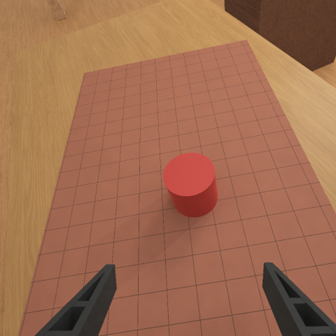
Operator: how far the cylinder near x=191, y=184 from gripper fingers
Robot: about 16.3 cm
